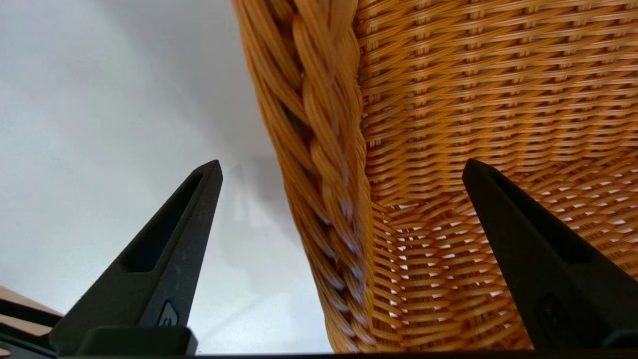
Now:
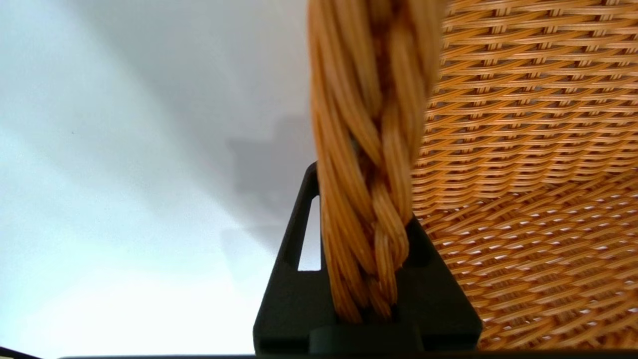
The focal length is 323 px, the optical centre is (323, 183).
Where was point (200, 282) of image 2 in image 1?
[228, 261]
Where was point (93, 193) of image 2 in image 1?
[145, 169]
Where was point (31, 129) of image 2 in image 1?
[102, 110]
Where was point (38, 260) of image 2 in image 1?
[91, 229]
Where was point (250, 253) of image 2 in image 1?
[276, 235]
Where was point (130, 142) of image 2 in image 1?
[182, 125]
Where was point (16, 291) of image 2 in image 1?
[70, 257]
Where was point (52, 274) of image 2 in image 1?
[101, 244]
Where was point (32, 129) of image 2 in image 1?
[103, 110]
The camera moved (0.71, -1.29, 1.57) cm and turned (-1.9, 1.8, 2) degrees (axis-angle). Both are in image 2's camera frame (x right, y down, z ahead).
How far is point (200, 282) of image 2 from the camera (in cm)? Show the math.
Same point in image 1: (228, 261)
Lens distortion: small
Without the rotation = (228, 261) rotated by (1.9, -1.8, -2) degrees = (220, 254)
Shift in y = 254 - 282 = -28 px
Pixels from centre = 254 - 183 = 71 px
Depth = (focal length * move down - pixels from centre * move ahead) / shift = (323 * (-1.29) - 71 * 1.57) / (-28) = (-416.67 - 111.47) / (-28) = -528.14 / (-28) = 18.9 cm
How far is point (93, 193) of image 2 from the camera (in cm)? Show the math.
Same point in image 1: (145, 169)
Lens distortion: small
Without the rotation = (145, 169) rotated by (1.9, -1.8, -2) degrees = (131, 164)
Shift in x = 131 - 93 = 38 px
Pixels from centre = 131 - 323 = -192 px
Depth = (focal length * move right - pixels from centre * move ahead) / shift = (323 * 0.71 - (-192) * 1.57) / 38 = (229.33 - (-301.44)) / 38 = 530.77 / 38 = 14.0 cm
